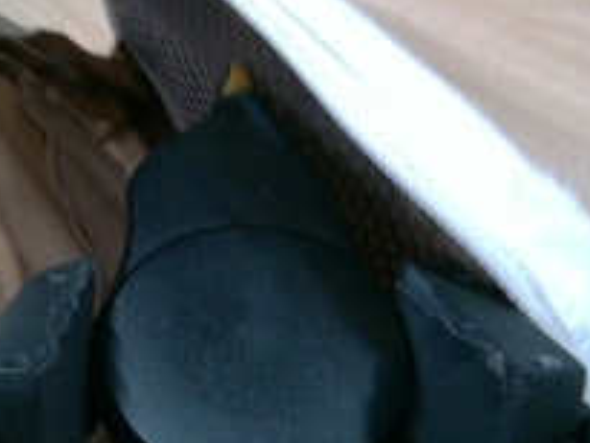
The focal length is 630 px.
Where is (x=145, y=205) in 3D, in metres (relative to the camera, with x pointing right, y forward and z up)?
(-0.023, 0.095, 0.002)

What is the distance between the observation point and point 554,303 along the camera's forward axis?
9.4 cm

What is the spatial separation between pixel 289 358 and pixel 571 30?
19.8 centimetres

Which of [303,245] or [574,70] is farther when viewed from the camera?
[574,70]

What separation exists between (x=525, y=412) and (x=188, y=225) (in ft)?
0.166

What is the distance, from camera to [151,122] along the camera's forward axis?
235mm

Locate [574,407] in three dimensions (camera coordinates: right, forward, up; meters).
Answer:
(0.029, 0.070, -0.020)

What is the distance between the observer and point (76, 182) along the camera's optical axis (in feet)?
0.604

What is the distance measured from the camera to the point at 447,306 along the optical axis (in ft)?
0.270

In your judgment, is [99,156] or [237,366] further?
[99,156]

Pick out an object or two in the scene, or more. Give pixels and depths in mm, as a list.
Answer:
- black round-headed insert (248, 363): 80 mm

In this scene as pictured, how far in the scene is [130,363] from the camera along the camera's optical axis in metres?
0.077

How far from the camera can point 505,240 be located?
9.1 cm

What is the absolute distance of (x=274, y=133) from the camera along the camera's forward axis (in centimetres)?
11.0

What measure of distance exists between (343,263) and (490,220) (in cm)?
2.1

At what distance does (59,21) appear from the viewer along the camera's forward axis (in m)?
0.340

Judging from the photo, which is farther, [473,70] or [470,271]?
[473,70]

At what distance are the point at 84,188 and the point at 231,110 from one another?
3.47 inches
